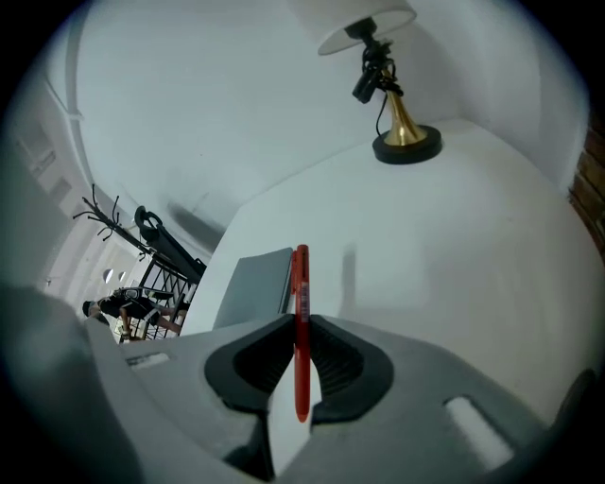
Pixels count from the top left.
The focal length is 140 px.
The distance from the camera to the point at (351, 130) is 297 millimeters.
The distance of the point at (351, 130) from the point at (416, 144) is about 182 millimeters.
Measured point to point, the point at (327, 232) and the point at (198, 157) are 578 millimeters apart.
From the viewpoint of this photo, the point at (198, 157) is 428 millimeters away.
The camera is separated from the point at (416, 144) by 174 millimeters.
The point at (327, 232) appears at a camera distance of 209 millimeters.
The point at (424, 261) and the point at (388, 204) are 92 millimeters apart.
